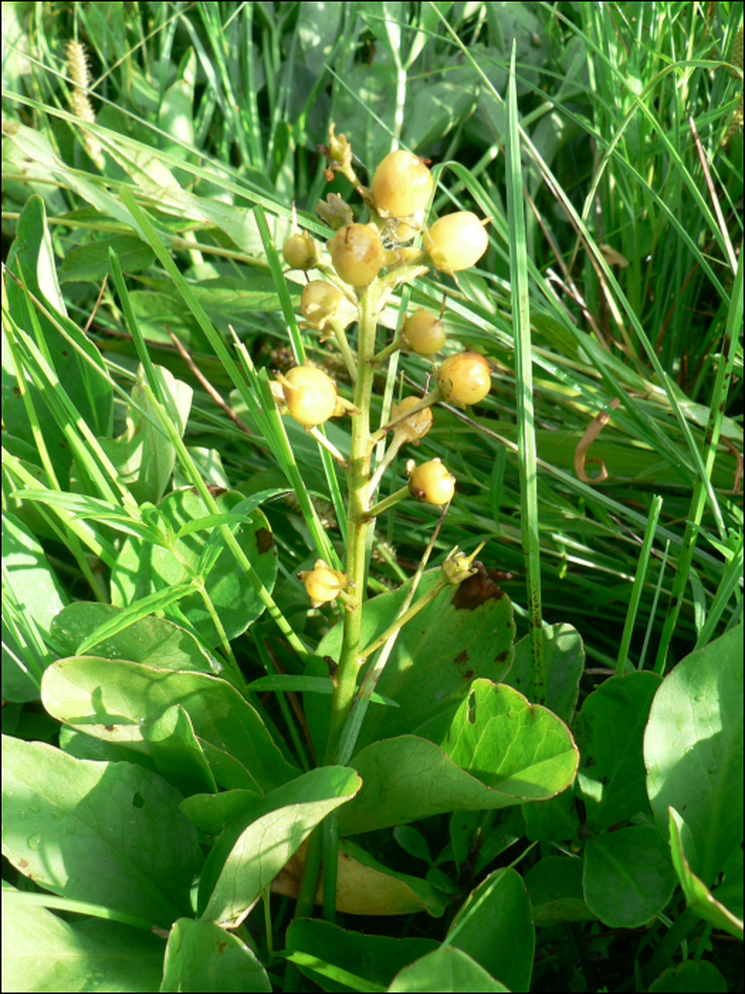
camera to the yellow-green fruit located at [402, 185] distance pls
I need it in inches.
6.0 in.

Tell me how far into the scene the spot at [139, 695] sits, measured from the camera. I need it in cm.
18.0 cm.

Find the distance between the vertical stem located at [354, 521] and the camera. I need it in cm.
17.0 cm.

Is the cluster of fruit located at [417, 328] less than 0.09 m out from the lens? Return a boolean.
False

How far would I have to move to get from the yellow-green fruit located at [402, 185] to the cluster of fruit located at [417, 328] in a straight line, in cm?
1.8 cm.

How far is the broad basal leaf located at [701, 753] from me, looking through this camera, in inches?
6.7 in.

